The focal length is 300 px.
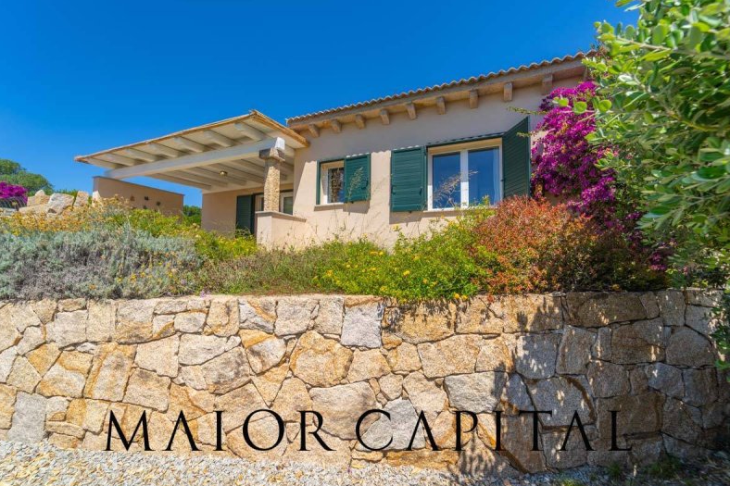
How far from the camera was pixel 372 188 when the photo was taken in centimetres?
663

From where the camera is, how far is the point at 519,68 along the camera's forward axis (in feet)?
17.4

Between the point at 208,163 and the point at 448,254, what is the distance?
21.8ft

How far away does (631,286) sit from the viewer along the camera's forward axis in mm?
2847

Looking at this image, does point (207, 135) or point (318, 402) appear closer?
point (318, 402)

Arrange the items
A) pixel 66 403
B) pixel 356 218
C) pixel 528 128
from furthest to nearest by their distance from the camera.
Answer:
pixel 356 218
pixel 528 128
pixel 66 403

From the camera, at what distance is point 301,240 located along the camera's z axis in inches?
272

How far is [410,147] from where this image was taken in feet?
20.6

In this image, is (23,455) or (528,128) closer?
(23,455)

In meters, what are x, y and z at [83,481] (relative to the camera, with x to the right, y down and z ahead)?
(-2.56, 2.18, 2.76)

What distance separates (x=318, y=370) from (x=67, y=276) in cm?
314

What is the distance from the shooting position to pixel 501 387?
107 inches

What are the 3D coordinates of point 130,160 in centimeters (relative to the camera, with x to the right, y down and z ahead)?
(-651, -229, 839)

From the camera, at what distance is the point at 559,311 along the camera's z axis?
108 inches

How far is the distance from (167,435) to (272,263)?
2.21 metres

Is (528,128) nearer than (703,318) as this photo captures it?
No

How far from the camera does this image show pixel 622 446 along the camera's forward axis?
8.91 feet

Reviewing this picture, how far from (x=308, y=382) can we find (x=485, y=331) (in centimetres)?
178

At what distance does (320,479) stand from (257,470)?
63 centimetres

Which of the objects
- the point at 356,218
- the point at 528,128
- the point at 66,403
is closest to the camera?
the point at 66,403

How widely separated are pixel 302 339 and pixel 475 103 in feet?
17.6

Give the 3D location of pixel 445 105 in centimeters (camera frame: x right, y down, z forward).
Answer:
(162, -279, 606)

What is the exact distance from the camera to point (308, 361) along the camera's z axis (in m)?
2.98
